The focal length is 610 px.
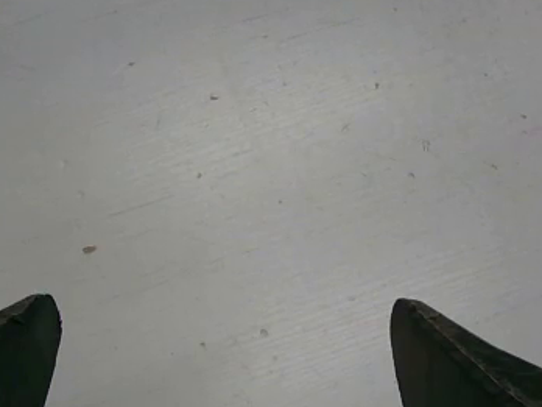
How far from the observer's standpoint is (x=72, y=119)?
323 mm

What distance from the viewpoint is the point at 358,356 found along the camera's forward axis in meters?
0.348

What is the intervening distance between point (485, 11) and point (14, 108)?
27.5 cm

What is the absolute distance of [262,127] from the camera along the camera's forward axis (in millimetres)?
344

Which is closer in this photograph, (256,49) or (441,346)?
(441,346)

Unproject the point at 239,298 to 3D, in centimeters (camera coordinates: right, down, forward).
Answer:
(-1.8, 5.3, 33.6)

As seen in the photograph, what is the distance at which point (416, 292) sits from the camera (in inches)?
14.07

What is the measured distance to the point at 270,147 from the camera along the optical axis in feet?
1.129

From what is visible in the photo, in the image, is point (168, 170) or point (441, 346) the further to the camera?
point (168, 170)

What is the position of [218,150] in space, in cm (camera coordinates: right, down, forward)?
(-2.9, -2.9, 33.8)

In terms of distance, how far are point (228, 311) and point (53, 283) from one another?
0.095 m

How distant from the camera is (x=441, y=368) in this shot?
4.41 inches

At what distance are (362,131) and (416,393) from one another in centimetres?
24.3

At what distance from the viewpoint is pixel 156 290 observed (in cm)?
32.7

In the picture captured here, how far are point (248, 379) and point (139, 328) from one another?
0.067 m

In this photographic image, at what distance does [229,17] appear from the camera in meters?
0.344

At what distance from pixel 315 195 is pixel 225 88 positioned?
0.078 meters

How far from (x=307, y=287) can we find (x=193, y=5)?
0.550ft

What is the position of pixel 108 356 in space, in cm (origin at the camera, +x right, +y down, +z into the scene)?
(-8.7, 8.2, 32.0)

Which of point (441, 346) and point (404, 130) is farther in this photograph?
point (404, 130)

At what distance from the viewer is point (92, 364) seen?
318mm
